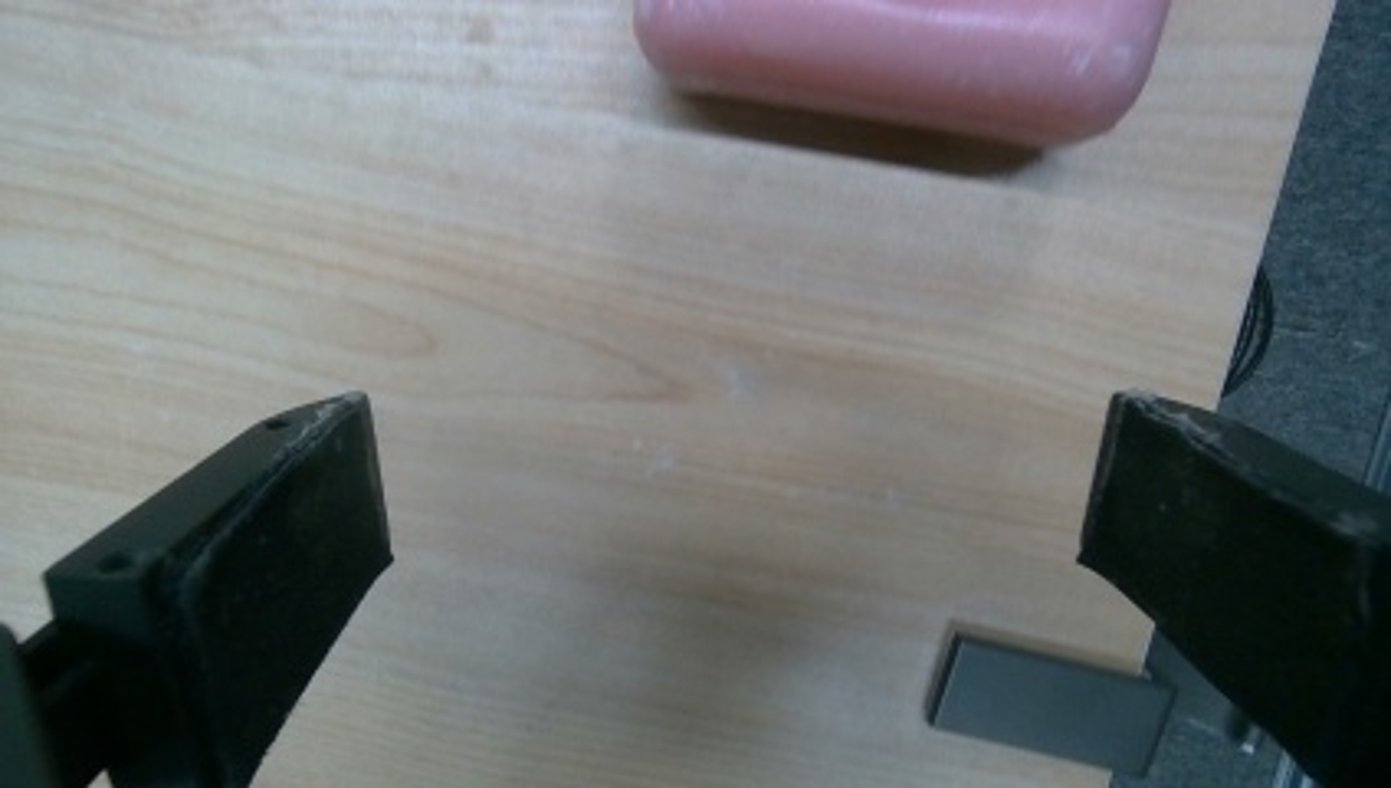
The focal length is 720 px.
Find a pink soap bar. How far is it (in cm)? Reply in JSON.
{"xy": [1021, 73], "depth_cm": 10.1}
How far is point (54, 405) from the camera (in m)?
0.148
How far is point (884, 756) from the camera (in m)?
0.148
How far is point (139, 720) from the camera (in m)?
0.052
